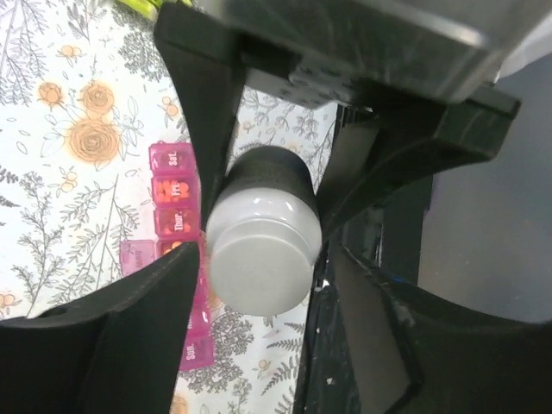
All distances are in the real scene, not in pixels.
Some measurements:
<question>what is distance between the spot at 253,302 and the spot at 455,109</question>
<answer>~3.7 inches.</answer>
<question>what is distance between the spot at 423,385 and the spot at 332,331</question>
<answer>~12.0 inches.</answer>
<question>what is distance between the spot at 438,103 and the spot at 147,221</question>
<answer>~10.7 inches.</answer>
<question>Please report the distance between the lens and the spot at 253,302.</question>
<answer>~5.1 inches.</answer>
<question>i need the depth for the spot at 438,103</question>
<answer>~3.7 inches.</answer>
